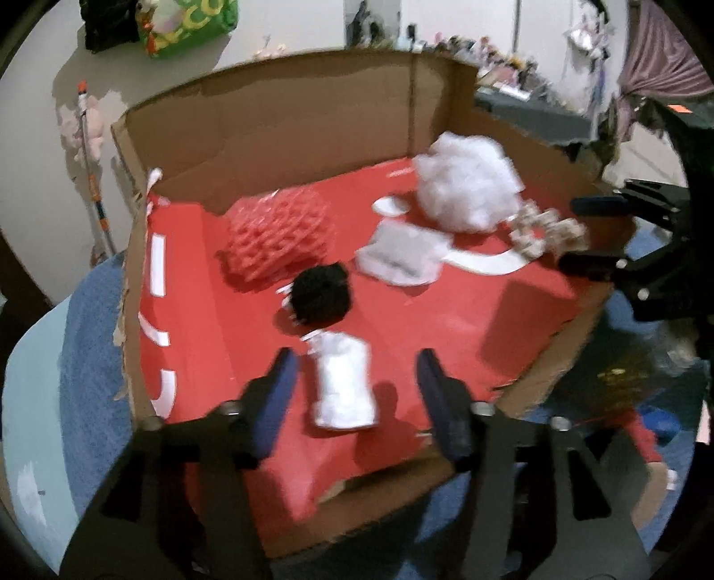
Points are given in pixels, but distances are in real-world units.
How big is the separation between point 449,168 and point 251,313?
179 mm

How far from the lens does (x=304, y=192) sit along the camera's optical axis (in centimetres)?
17.2

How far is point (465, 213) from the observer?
187mm

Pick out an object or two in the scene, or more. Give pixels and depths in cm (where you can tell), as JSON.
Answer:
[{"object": "black pompom", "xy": [321, 294], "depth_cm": 14.7}, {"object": "red mesh sponge", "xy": [279, 236]}, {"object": "cardboard box", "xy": [277, 130], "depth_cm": 21.3}]

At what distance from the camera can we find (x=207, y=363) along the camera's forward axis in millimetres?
126

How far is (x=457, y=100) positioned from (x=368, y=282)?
27.1cm

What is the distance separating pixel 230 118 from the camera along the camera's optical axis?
0.183 metres

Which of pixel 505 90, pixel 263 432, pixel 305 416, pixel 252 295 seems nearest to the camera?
pixel 263 432

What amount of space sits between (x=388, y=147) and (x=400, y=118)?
0.039 metres

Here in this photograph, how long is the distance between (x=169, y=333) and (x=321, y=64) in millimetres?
241

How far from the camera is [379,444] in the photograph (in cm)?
11.6

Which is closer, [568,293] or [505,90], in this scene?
[568,293]

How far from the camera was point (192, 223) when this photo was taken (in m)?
0.196

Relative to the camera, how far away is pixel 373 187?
266 millimetres

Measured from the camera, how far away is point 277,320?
16.7cm

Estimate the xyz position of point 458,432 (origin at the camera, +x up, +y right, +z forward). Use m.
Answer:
(-0.043, 0.030, 0.068)

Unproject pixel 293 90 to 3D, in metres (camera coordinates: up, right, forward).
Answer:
(0.170, -0.053, 0.193)

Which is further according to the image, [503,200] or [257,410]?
[503,200]
